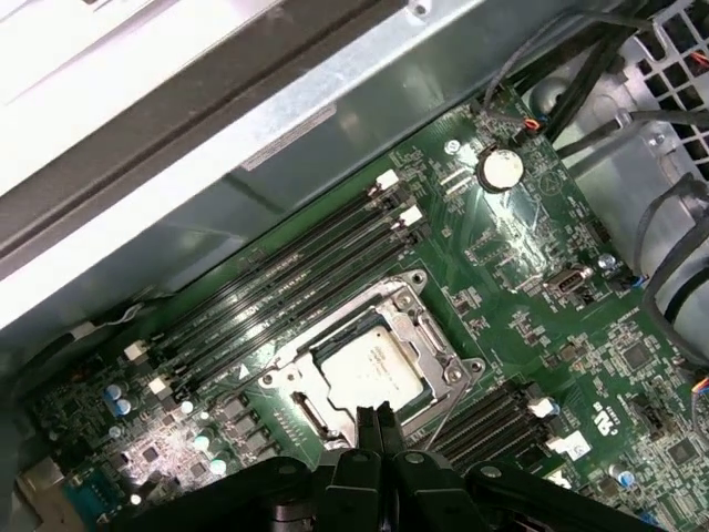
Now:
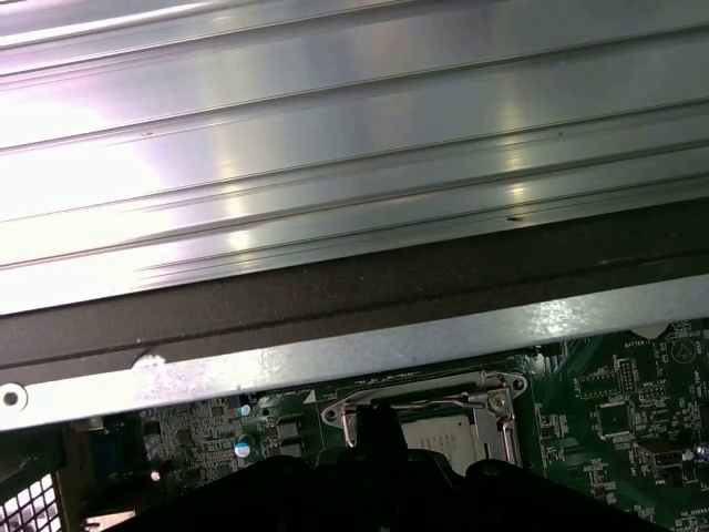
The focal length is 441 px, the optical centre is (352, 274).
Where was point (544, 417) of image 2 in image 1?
[454, 296]
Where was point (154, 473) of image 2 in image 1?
[134, 497]
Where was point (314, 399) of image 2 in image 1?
[247, 372]
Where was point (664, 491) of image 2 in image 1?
[587, 314]
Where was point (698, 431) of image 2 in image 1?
[594, 248]
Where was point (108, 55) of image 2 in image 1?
out of view
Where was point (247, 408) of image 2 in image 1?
[189, 404]
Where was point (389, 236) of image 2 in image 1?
hidden
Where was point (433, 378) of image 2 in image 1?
[341, 306]
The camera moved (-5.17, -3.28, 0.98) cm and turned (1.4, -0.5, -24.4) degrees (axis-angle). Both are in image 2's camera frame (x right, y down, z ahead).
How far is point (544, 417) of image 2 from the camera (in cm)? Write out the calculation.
Match in image 1: (454, 296)
Lens distortion: small
Without the rotation = (454, 296) rotated by (-1.4, 0.5, 24.4) degrees = (438, 348)
Shift in x = 438 - 544 = -106 px
Pixels from centre = 438 - 352 = 86 px
Depth = (focal length × move right - pixels from centre × move ahead) / shift = (441 × (-5.17) - 86 × 0.98) / (-106) = (-2279.97 - 84.28) / (-106) = -2364.25 / (-106) = 22.3 cm
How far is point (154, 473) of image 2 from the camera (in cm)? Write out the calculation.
Match in image 1: (134, 497)
Lens distortion: small
Without the rotation = (134, 497) rotated by (-1.4, 0.5, 24.4) degrees = (61, 399)
Shift in x = 61 - 154 = -93 px
Pixels from centre = 61 - 352 = -291 px
Depth = (focal length × move right - pixels from centre × move ahead) / shift = (441 × (-5.17) - (-291) × 0.98) / (-93) = (-2279.97 - (-285.18)) / (-93) = -1994.79 / (-93) = 21.4 cm
